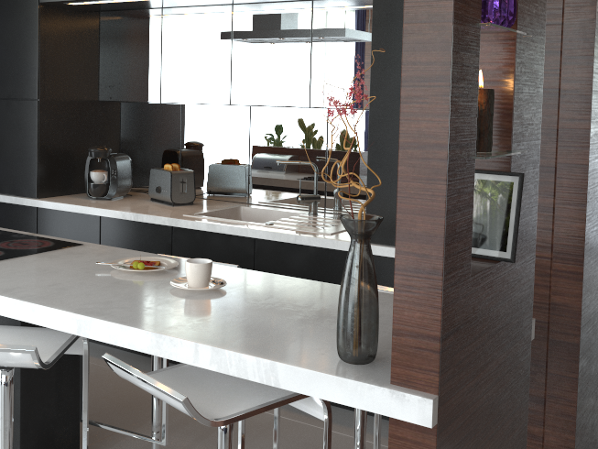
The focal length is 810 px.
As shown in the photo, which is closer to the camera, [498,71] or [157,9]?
[498,71]

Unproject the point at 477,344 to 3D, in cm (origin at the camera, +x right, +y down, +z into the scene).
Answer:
(41, 28, 196)

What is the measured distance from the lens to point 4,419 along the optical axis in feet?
7.87

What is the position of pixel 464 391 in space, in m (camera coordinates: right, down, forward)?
(0.37, 0.37, 1.90)

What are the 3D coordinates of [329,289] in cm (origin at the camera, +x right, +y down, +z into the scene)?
(10, 20, 265)

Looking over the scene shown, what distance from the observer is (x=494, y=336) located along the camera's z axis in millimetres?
2063

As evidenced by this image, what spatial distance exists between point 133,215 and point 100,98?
1.08 metres

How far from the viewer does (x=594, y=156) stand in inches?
116

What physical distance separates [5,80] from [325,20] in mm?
1933

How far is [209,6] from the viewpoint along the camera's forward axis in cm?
435

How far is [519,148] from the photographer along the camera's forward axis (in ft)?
6.96

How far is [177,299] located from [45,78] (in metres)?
2.52

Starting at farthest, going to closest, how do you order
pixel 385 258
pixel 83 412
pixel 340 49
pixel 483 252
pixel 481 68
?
pixel 340 49 → pixel 385 258 → pixel 83 412 → pixel 483 252 → pixel 481 68

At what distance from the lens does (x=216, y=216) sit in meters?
4.28

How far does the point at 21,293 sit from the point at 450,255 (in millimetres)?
1358

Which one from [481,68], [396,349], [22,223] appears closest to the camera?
[396,349]

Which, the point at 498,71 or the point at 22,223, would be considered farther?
the point at 22,223

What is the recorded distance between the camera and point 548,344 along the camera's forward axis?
3.03 meters

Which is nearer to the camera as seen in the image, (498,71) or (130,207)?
(498,71)

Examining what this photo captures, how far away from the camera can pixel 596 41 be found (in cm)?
282

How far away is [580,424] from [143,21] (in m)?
3.10

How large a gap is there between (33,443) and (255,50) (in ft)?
7.54

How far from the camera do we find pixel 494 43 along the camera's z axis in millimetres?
2046
